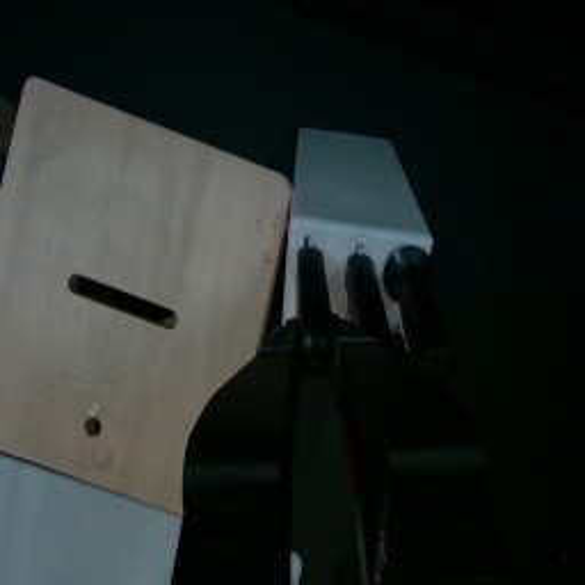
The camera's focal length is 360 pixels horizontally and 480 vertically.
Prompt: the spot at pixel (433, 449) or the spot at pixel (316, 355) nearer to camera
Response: the spot at pixel (433, 449)

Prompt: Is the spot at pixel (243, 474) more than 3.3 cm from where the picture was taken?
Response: Yes

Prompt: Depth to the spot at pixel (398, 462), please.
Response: 7.1 cm from the camera.

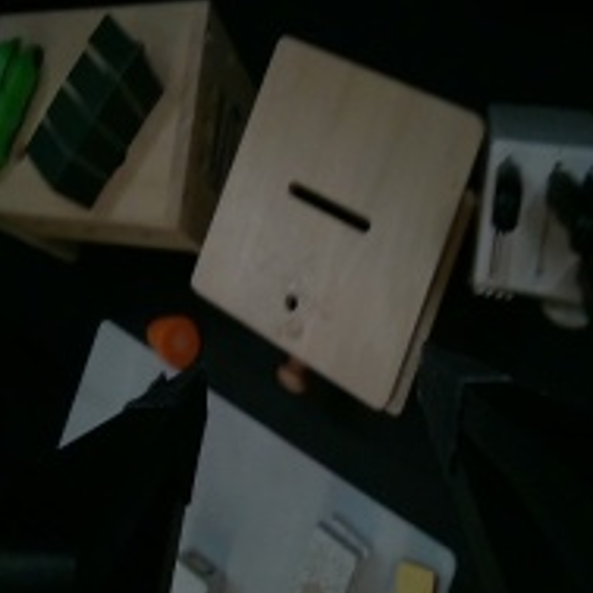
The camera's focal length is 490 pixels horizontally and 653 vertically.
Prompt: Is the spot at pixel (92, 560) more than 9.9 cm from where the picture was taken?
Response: No

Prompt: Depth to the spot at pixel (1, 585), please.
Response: 6.8 cm from the camera.

